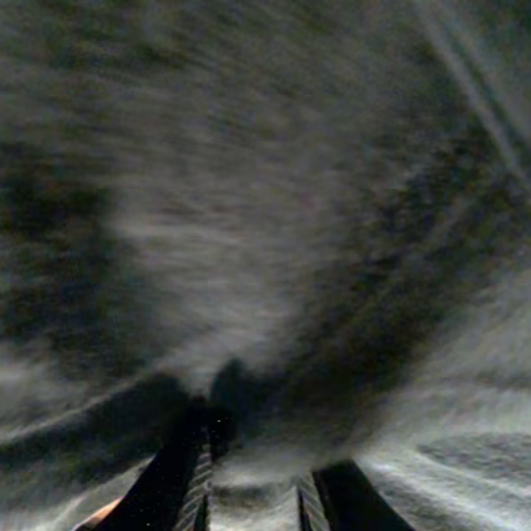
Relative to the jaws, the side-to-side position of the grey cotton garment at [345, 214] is 1.2 centimeters to the right.
